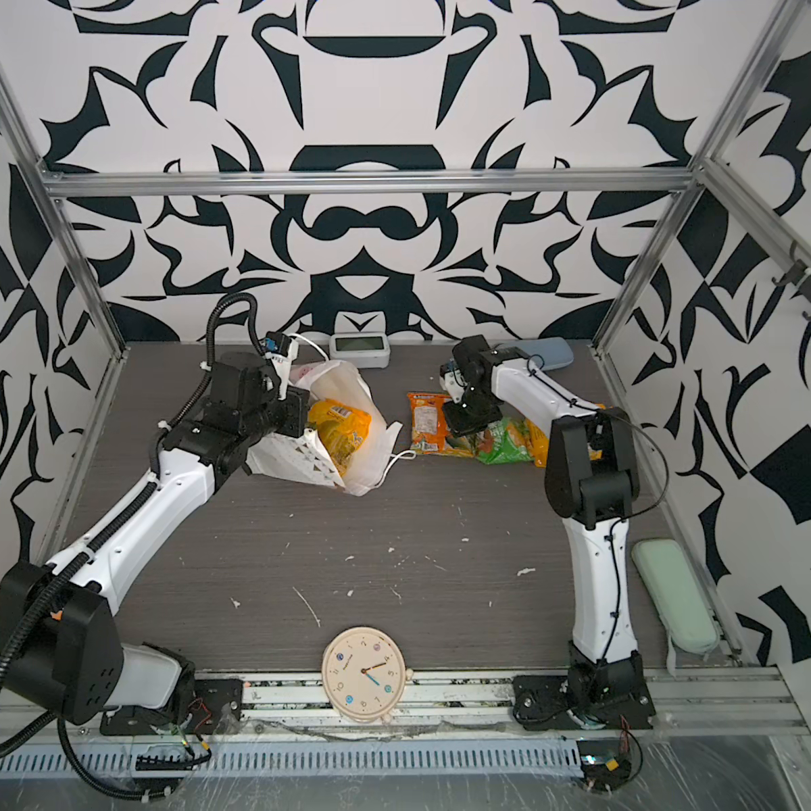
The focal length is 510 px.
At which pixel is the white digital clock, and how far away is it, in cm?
(365, 347), 129.4 cm
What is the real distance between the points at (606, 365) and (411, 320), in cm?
49.9
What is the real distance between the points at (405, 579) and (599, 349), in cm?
78.9
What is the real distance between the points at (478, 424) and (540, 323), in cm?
43.7
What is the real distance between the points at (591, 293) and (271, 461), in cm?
83.6
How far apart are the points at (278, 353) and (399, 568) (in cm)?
44.1
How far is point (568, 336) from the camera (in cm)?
122.5
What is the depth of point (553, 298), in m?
1.192
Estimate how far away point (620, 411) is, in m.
0.630
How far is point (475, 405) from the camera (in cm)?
89.8
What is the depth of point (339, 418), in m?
0.968
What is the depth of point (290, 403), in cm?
72.8
